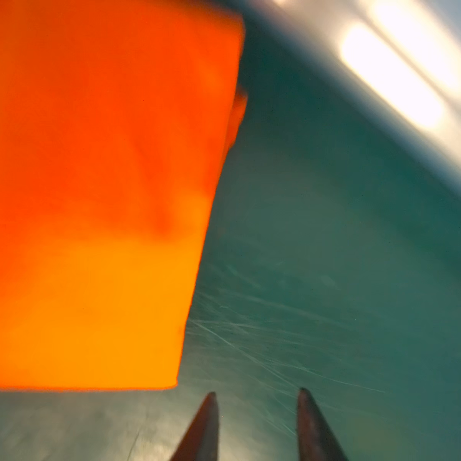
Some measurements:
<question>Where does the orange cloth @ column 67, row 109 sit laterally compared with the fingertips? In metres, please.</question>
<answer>0.09m left or so.</answer>
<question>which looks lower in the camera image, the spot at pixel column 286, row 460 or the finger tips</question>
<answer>The spot at pixel column 286, row 460 is lower in the camera image.</answer>
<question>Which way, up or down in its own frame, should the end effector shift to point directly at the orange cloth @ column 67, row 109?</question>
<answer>Shift up.</answer>
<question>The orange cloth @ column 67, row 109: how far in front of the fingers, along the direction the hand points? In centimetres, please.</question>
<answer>7cm along the approach axis.</answer>
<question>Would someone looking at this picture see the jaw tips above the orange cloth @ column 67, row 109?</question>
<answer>No.</answer>
